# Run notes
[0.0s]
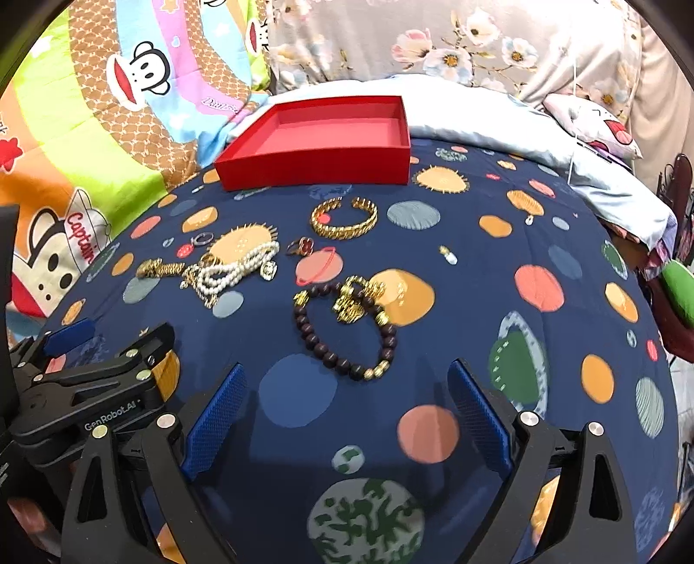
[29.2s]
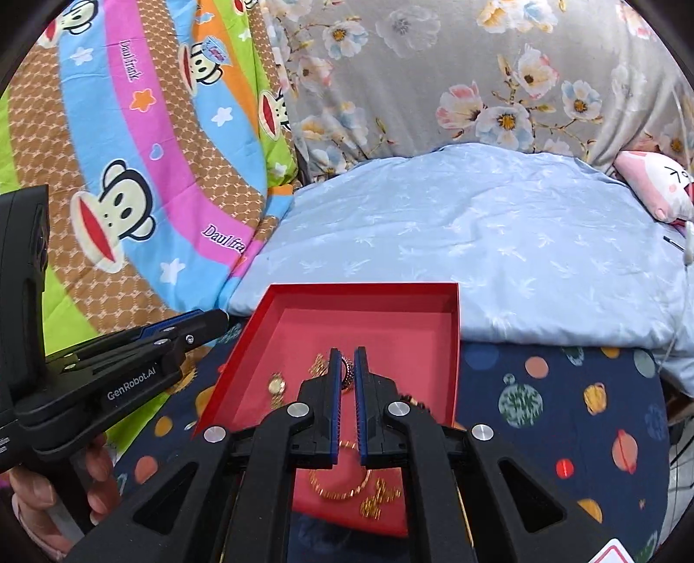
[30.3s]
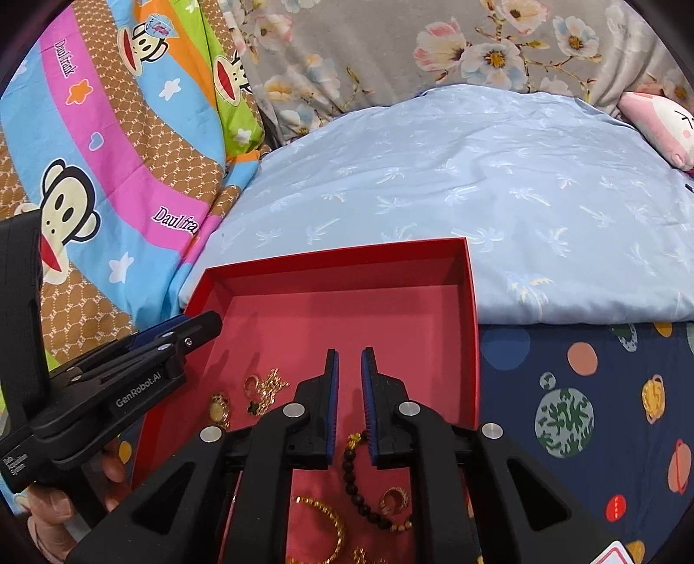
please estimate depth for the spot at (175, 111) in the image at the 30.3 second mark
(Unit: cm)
43.1 cm.
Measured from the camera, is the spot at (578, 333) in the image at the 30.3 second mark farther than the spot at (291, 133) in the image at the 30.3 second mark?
No.
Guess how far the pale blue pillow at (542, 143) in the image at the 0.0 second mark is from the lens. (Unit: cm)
37.3 cm.
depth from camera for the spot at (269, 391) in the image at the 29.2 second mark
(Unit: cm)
29.1 cm.
